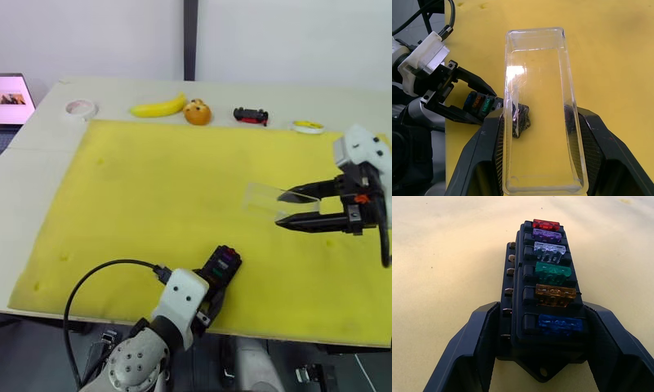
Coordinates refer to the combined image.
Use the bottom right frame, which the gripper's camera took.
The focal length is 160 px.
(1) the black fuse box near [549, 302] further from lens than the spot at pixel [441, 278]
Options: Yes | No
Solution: No
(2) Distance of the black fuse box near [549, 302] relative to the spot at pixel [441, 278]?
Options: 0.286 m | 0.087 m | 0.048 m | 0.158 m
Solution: 0.087 m
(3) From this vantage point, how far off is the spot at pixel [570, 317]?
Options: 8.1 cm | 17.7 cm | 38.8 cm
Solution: 8.1 cm
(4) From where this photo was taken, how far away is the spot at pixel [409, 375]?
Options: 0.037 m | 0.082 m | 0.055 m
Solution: 0.082 m
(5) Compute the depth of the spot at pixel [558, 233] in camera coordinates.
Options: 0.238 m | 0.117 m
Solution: 0.117 m
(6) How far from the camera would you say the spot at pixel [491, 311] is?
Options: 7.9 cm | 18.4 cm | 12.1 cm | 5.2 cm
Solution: 7.9 cm
